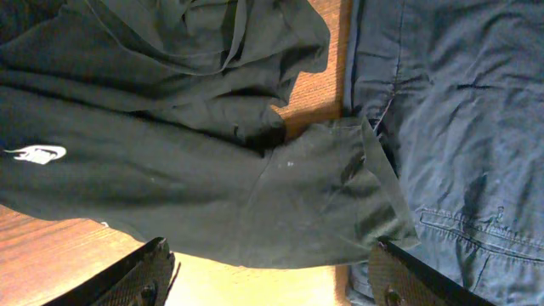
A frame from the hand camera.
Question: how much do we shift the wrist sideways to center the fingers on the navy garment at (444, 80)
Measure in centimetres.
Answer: right: 16.0 cm

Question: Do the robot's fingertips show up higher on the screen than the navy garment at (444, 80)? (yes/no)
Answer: no

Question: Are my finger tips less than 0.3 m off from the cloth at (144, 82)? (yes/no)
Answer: yes

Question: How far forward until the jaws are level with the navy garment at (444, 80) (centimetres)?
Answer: 18.5 cm

